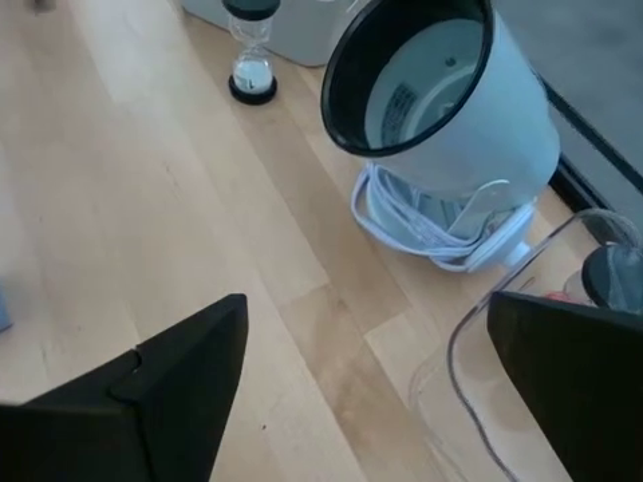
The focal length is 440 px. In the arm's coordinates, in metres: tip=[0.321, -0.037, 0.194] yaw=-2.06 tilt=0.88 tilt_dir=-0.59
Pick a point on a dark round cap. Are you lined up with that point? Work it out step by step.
Dark round cap: pixel (619, 268)
Going straight down, the gripper lands at: (312, 421)
Offset right in the image ≈ 0.174 m
Offset up in the image ≈ 0.075 m
Image right, in the arm's axes = (cos(yaw), sin(yaw)) = (cos(-2.06), sin(-2.06)) = (-0.470, -0.883)
Image up, in the arm's axes = (-sin(yaw), cos(yaw)) = (0.883, -0.470)
Move = offset right * image right + offset up * image up = 0.174 * (-0.470, -0.883) + 0.075 * (0.883, -0.470) = (-0.016, -0.189) m
New position = tip + move = (0.321, -0.037) + (-0.016, -0.189) = (0.305, -0.226) m
Length of the move = sqrt((-0.016)^2 + (-0.189)^2) = 0.190 m
Lined up (within 0.02 m)? 0.190 >= 0.02, so no
